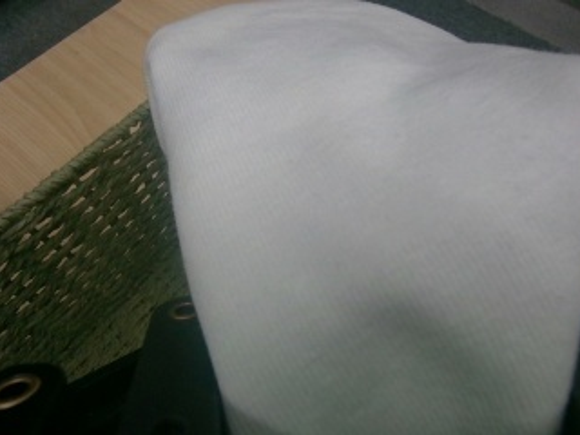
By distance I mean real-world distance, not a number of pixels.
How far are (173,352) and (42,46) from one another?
5.071ft

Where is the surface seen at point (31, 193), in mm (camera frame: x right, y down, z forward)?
(-109, -10, 173)

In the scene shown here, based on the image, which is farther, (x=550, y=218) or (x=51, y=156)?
(x=51, y=156)

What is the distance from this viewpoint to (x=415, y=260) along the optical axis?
53mm

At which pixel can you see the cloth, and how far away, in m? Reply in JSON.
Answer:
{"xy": [386, 225], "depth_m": 0.054}

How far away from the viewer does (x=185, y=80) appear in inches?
2.72

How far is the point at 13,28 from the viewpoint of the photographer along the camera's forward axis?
132.6cm

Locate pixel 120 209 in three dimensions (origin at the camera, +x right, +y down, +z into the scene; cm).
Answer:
(-9.0, -0.4, 21.7)

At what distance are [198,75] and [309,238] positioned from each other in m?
0.035

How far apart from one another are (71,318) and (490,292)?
0.808 ft

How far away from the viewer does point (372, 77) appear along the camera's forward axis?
2.40 inches

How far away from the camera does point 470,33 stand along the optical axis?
1198mm

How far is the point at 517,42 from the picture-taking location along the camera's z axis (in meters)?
1.177

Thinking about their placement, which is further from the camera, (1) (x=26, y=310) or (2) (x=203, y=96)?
(1) (x=26, y=310)

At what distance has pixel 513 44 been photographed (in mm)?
1176

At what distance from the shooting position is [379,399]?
0.197ft

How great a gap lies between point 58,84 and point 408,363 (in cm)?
39.7
